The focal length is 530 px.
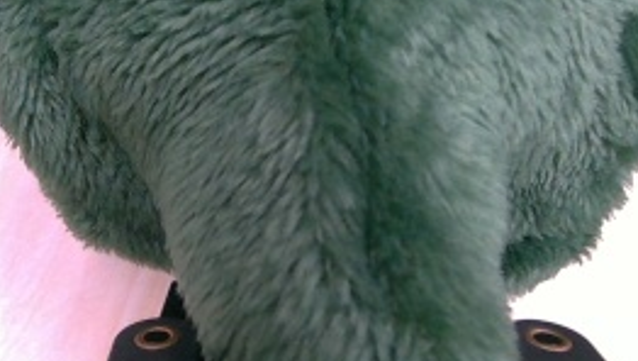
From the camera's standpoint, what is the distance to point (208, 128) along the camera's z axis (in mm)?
68

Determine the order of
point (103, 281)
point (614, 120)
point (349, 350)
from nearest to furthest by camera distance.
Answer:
1. point (349, 350)
2. point (614, 120)
3. point (103, 281)

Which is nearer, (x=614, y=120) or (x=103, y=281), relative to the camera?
(x=614, y=120)

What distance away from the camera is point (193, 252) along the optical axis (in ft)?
0.225

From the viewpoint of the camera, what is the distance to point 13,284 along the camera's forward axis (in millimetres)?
176

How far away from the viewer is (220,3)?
6.8 centimetres

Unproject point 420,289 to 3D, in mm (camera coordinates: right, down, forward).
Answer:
(12, 13, 62)

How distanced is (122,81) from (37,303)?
14.0cm

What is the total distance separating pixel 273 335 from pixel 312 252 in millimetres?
11

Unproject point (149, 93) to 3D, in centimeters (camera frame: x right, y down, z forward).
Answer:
(-2.2, -1.1, 6.9)

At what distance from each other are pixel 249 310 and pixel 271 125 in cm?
2.3

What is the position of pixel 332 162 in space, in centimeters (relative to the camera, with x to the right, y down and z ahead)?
(0.1, -0.2, 6.4)

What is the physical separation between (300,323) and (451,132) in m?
0.030

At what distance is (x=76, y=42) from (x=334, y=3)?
0.035 metres

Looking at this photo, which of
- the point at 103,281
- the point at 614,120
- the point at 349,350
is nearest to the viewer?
the point at 349,350

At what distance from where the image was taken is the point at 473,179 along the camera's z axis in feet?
0.221

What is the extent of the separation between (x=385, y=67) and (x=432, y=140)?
1.1 cm

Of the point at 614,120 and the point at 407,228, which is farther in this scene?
the point at 614,120

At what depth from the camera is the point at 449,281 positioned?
0.062m

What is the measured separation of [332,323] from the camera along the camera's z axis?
61 millimetres

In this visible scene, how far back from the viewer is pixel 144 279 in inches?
7.26

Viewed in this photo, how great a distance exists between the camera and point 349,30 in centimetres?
6.7

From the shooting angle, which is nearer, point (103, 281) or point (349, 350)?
point (349, 350)
